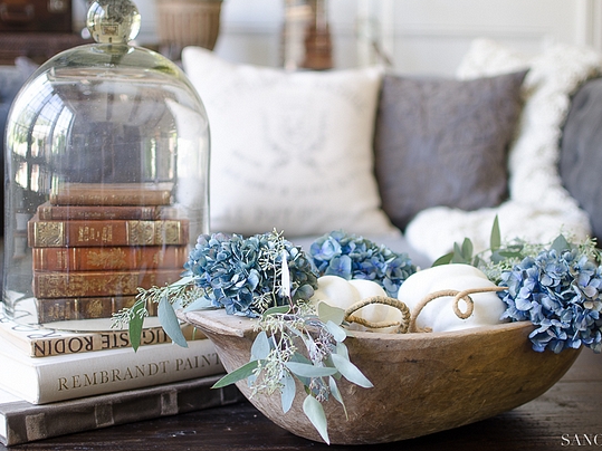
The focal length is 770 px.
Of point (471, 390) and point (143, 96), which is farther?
point (143, 96)

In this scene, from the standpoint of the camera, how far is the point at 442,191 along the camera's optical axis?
79.3 inches

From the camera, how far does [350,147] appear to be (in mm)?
1973

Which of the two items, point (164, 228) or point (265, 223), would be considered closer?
point (164, 228)

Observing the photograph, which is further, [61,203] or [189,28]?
[189,28]

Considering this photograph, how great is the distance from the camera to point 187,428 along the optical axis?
713mm

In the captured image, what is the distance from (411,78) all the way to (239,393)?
4.98 ft

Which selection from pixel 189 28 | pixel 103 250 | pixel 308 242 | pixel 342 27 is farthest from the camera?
pixel 342 27

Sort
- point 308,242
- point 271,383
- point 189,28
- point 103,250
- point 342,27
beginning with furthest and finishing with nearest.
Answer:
point 342,27, point 189,28, point 308,242, point 103,250, point 271,383

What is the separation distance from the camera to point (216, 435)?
692 mm

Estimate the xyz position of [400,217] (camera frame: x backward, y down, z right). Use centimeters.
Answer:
(-205, -2, 26)

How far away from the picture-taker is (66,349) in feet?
2.37

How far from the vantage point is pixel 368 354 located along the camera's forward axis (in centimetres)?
57

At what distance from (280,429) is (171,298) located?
0.16m

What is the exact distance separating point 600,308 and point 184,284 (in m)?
0.34

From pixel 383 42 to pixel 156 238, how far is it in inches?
138

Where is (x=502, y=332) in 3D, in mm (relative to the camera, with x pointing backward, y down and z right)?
(-598, 83, 156)

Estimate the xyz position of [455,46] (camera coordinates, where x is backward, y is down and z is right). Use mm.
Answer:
(-4196, -974, 837)

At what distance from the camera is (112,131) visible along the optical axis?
2.80 ft

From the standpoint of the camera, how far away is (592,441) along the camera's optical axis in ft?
2.22

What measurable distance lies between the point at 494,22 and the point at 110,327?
3.84 m

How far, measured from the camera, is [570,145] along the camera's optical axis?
2.00m

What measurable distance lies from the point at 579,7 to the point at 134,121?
3.95 m
